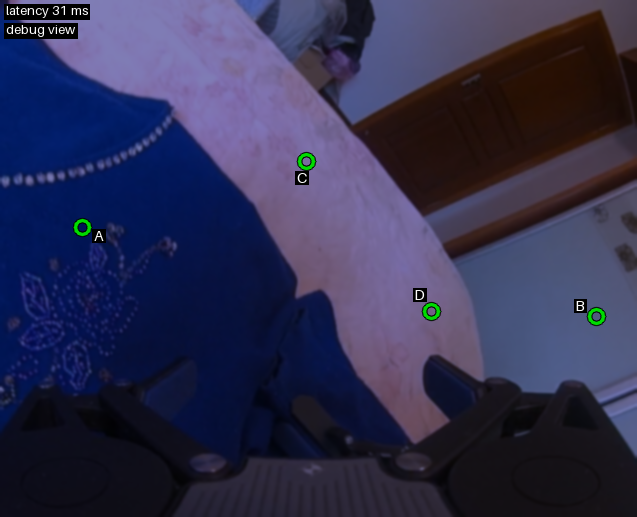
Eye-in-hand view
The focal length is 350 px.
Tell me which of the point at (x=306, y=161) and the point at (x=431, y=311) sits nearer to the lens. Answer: The point at (x=306, y=161)
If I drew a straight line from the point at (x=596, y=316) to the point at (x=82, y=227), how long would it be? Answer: 1.131 m
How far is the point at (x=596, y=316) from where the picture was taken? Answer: 0.763 m
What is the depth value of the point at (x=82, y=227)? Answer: 0.145 m
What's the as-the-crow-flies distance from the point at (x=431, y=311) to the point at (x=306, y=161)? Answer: 0.286 m
